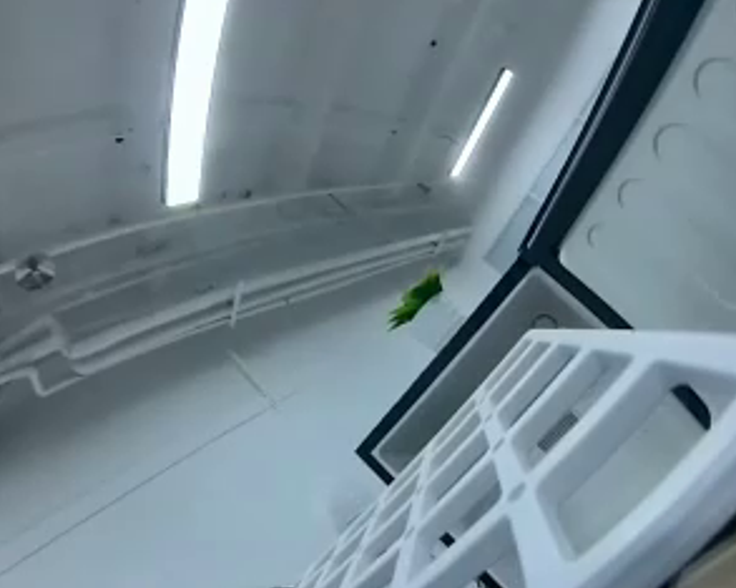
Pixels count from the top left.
Find the real distance, not the image one, between the spot at pixel (360,400) and the spot at pixel (390,222).

I'd say 2.45 m.

How far is the spot at pixel (390,222) beyond the spot at pixel (219,184) as seen from the camera?

By about 1.64 m.

farther from camera: the spot at pixel (385,340) or the spot at pixel (94,571)?

The spot at pixel (385,340) sits farther back.

Report the depth value at the spot at pixel (460,64).

I'd estimate 4.08 m.

What depth does the camera see the spot at pixel (360,400) at?

Around 2.92 m.

Find the distance between the spot at pixel (335,506) and the camera.

Approximately 2.14 m.

